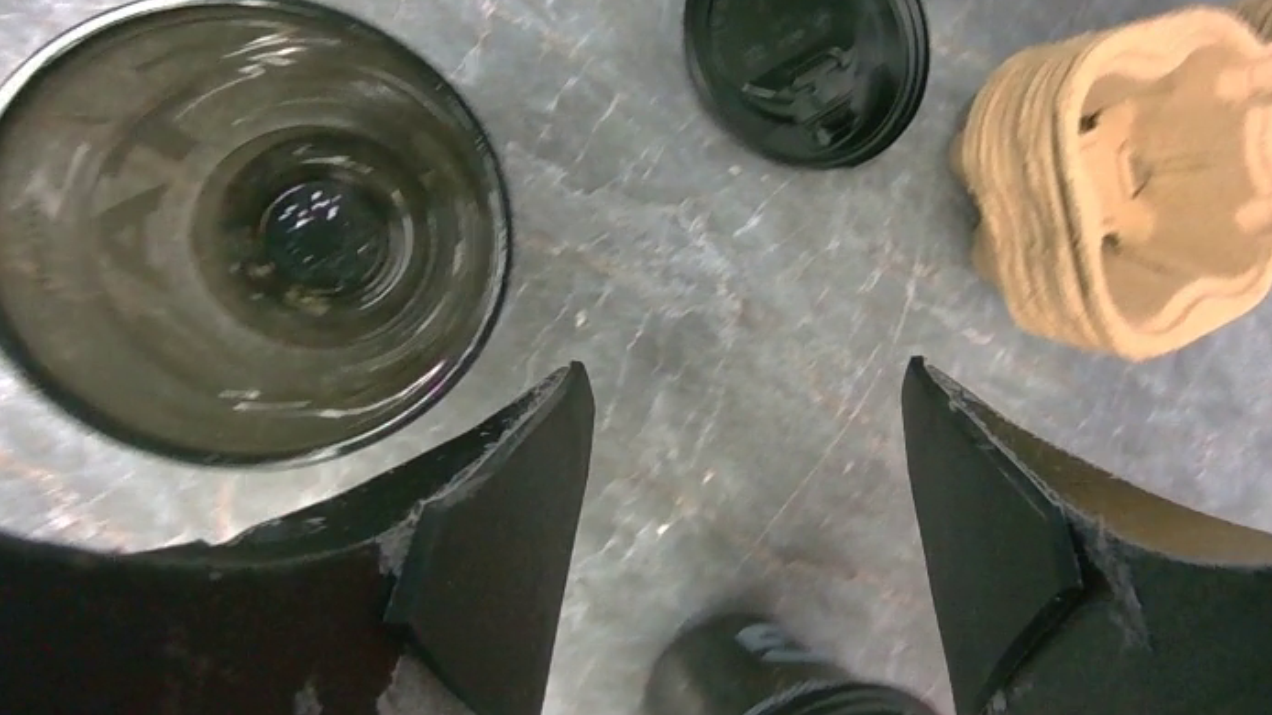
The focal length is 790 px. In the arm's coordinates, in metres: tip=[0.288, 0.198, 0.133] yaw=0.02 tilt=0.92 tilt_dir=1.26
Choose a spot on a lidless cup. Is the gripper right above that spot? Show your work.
Lidless cup: at (239, 228)
Spot straight below the gripper: (599, 332)
Offset right in the picture ≈ -0.100 m
Offset up in the picture ≈ 0.032 m
Picture right, in the arm's axes = (cos(yaw), sin(yaw)) = (cos(0.02), sin(0.02)) = (1.000, 0.020)
Picture up, in the arm's axes = (-sin(yaw), cos(yaw)) = (-0.020, 1.000)
Move = offset right * picture right + offset up * picture up = -0.100 * (1.000, 0.020) + 0.032 * (-0.020, 1.000) = (-0.101, 0.030) m
New position = tip + move = (0.288, 0.198) + (-0.101, 0.030) = (0.187, 0.228) m
Distance to move = sqrt((-0.101)^2 + 0.030^2) = 0.105 m
Lined up (within 0.02 m)? 0.105 >= 0.02, so no
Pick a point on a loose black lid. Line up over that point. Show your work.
Loose black lid: at (807, 30)
Spot straight below the gripper: (599, 332)
Offset right in the picture ≈ 0.073 m
Offset up in the picture ≈ 0.107 m
Picture right, in the arm's axes = (cos(yaw), sin(yaw)) = (cos(0.02), sin(0.02)) = (1.000, 0.020)
Picture up, in the arm's axes = (-sin(yaw), cos(yaw)) = (-0.020, 1.000)
Move = offset right * picture right + offset up * picture up = 0.073 * (1.000, 0.020) + 0.107 * (-0.020, 1.000) = (0.071, 0.108) m
New position = tip + move = (0.288, 0.198) + (0.071, 0.108) = (0.359, 0.306) m
Distance to move = sqrt(0.071^2 + 0.108^2) = 0.129 m
Lined up before the move (within 0.02 m)? 0.129 >= 0.02, so no
